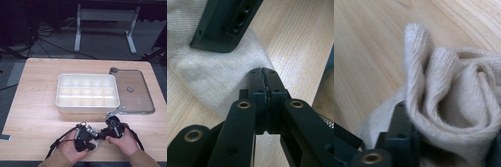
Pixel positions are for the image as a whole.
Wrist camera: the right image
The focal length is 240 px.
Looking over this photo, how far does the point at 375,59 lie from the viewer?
16.5cm

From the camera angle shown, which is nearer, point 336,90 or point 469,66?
point 469,66

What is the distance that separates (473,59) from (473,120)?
0.095ft

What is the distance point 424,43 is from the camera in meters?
0.088

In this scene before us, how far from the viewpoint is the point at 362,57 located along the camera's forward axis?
0.173 meters

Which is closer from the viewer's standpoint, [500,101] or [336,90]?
[500,101]

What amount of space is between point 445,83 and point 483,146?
0.024 metres

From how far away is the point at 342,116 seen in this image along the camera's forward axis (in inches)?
6.43

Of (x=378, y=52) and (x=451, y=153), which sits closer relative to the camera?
(x=451, y=153)

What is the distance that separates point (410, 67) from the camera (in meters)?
0.084

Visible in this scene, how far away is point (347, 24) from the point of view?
0.195 metres

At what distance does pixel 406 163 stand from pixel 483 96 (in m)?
0.034

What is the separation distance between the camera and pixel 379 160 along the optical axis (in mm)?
62

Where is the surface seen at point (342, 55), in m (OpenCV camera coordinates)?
(-0.057, -0.021, 0.186)

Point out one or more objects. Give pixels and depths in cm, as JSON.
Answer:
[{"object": "bunched beige sock", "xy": [458, 102], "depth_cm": 8.2}]

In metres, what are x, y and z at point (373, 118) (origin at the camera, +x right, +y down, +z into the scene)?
(-0.020, 0.016, 0.109)

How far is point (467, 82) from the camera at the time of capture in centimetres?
8.4

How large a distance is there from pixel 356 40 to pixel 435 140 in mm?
131
